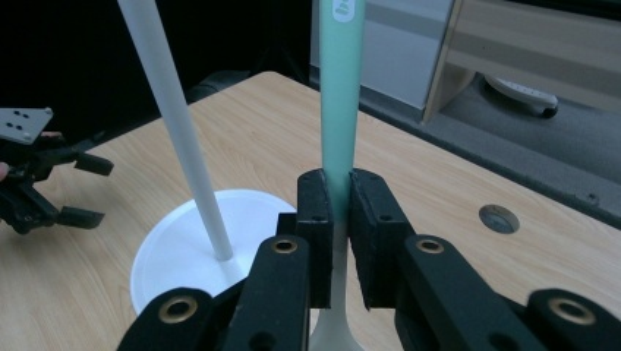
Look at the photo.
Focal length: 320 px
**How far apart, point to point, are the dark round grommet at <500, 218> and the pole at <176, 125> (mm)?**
About 407 mm

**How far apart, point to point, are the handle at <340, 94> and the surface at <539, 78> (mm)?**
About 1418 mm

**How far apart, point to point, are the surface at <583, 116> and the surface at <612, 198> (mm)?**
About 616 mm

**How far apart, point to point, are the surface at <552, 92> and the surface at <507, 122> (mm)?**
About 457 mm

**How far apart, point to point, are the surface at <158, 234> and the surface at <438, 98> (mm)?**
About 1521 mm

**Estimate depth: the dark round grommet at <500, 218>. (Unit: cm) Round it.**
About 42 cm

